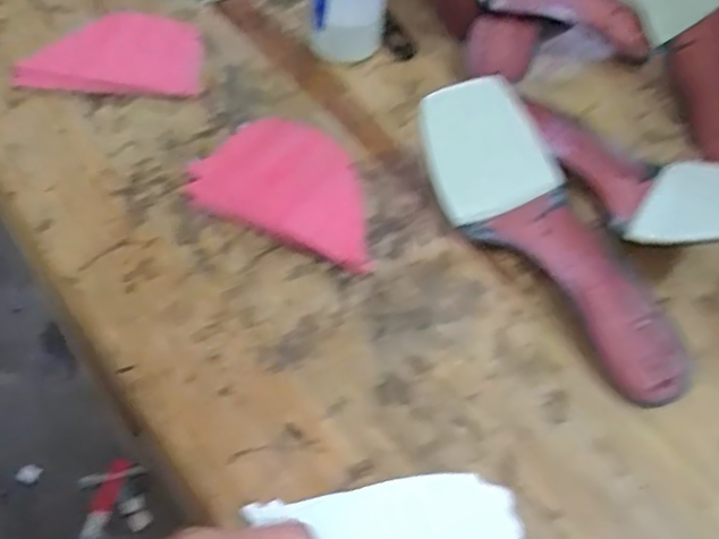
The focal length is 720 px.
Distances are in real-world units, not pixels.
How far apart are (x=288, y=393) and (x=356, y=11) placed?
320mm

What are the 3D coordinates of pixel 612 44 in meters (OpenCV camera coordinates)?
(0.224, -0.199, 0.635)

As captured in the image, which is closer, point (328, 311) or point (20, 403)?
point (328, 311)

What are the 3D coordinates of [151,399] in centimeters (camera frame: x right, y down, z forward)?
(-12.3, 7.7, 42.4)

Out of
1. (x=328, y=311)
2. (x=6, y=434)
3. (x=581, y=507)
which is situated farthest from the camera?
(x=6, y=434)

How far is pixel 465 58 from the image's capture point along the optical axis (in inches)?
23.28

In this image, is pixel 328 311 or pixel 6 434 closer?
pixel 328 311

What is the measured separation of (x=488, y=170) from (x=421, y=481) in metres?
0.223

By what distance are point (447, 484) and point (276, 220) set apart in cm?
21.6

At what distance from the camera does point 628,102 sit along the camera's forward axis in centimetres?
60.4

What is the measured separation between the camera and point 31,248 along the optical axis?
49.0 cm

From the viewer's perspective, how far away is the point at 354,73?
602mm

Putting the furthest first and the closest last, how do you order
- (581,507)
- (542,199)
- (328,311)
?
(542,199), (328,311), (581,507)

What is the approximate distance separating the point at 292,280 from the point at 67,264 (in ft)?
0.489

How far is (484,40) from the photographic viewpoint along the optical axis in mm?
594

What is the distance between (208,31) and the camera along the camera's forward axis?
2.028 feet

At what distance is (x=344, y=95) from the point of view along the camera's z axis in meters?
0.588

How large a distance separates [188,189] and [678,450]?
1.191 ft

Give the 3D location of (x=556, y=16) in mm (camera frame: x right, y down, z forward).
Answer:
(169, -217, 617)

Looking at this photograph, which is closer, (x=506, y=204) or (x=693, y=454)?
(x=693, y=454)

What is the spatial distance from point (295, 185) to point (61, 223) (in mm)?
163

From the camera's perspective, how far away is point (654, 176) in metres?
0.544

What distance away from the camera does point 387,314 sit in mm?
470
